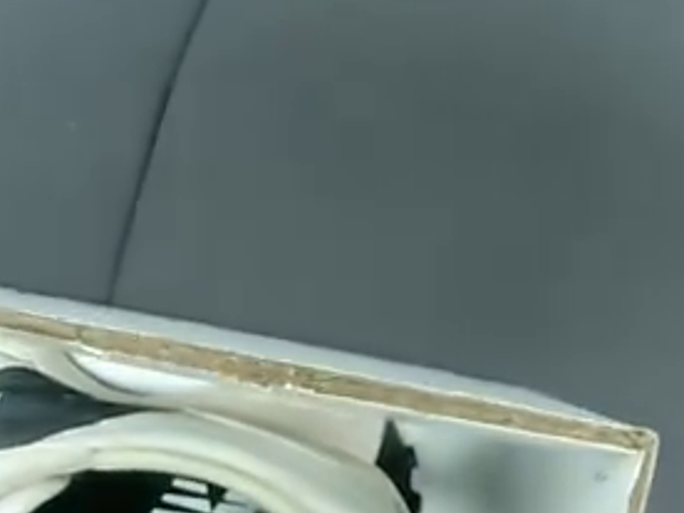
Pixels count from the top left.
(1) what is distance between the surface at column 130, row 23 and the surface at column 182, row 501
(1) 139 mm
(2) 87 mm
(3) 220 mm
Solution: 3
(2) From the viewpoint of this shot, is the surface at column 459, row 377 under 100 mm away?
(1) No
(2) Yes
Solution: 1
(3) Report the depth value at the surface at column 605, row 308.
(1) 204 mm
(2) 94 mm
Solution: 1
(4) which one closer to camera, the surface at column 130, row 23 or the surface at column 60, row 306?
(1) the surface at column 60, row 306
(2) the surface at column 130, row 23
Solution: 1
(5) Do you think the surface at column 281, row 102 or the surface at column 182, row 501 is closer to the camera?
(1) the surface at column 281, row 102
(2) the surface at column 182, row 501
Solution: 2
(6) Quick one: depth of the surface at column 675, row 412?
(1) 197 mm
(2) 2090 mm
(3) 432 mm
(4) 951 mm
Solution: 1
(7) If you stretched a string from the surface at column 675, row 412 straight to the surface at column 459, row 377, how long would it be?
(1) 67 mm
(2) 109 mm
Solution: 2
